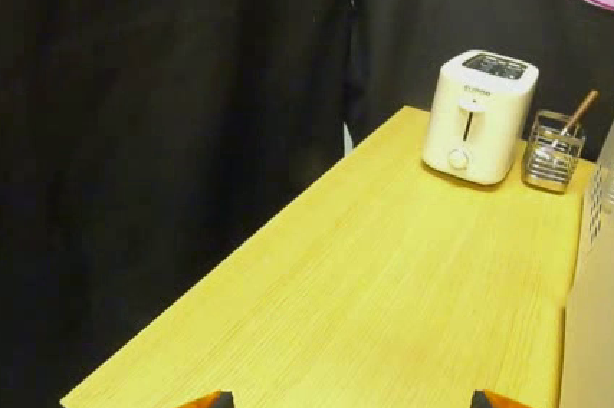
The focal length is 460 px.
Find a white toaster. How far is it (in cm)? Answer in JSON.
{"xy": [482, 114], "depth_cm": 56.3}
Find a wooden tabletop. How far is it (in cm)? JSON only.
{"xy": [373, 308], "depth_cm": 40.9}
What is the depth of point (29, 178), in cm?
38.1
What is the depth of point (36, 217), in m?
0.40
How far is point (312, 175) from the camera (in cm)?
91.6
